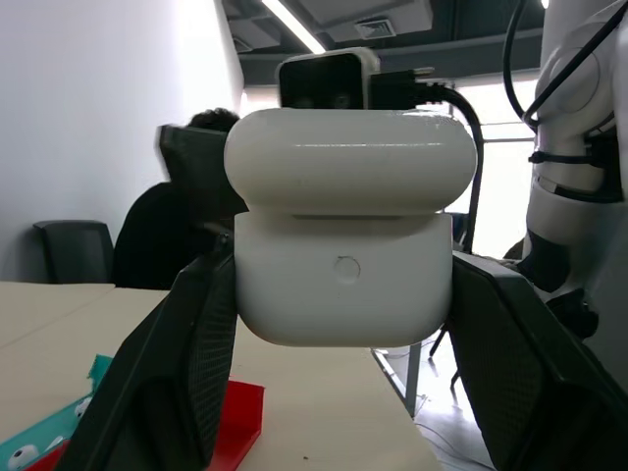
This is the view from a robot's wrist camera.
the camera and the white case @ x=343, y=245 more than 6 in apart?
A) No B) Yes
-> A) No
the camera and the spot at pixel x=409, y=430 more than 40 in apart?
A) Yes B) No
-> B) No
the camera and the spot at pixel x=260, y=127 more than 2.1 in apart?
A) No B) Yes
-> B) Yes
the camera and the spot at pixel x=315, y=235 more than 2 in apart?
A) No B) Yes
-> B) Yes
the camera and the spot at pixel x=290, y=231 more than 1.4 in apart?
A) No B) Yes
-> B) Yes
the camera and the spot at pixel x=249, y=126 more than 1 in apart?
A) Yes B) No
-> A) Yes
